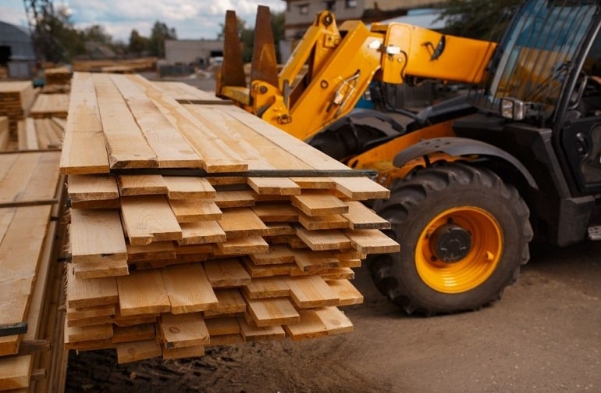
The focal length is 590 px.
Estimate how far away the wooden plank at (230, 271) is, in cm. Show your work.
Opposite edges: (206, 275), (247, 272)
Actual size ≈ 19.9 cm
Size in the image = √((247 - 206)² + (275 - 272)²) = 41 px
Distance from the camera = focal length · actual size / size in the image = 590 · 19.9 / 41 = 286.4 cm
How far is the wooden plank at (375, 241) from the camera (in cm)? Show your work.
Opposite edges: (344, 232), (399, 250)
Actual size ≈ 27.9 cm
Size in the image = √((399 - 344)² + (250 - 232)²) = 58 px
Distance from the camera = focal length · actual size / size in the image = 590 · 27.9 / 58 = 283.8 cm
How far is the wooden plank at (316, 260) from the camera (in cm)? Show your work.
Opposite edges: (294, 260), (339, 262)
Actual size ≈ 22.3 cm
Size in the image = √((339 - 294)² + (262 - 260)²) = 45 px
Distance from the camera = focal length · actual size / size in the image = 590 · 22.3 / 45 = 292.4 cm
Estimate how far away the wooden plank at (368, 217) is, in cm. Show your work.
Opposite edges: (344, 201), (389, 227)
Actual size ≈ 25.5 cm
Size in the image = √((389 - 344)² + (227 - 201)²) = 52 px
Distance from the camera = focal length · actual size / size in the image = 590 · 25.5 / 52 = 289.3 cm
